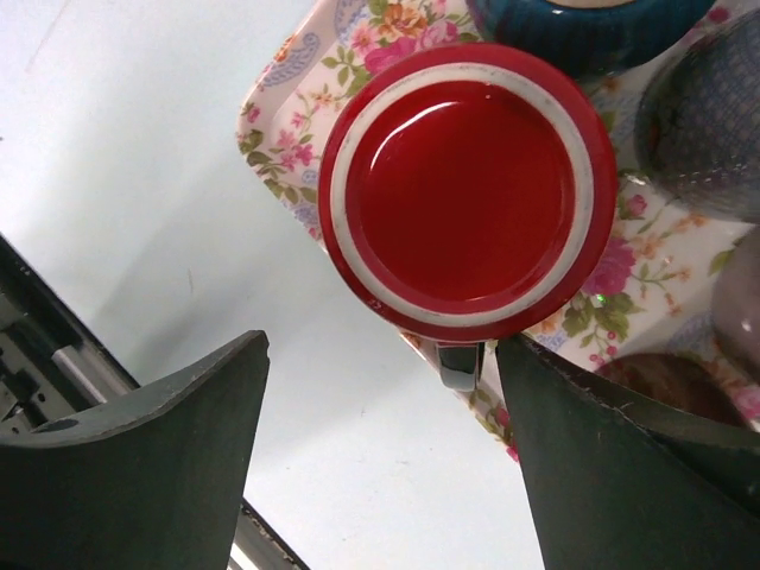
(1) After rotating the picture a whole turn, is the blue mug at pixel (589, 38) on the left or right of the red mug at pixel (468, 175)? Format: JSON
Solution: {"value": "right"}
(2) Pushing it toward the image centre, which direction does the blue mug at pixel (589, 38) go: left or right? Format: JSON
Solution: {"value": "left"}
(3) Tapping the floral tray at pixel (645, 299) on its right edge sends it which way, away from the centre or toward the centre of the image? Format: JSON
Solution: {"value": "toward the centre"}
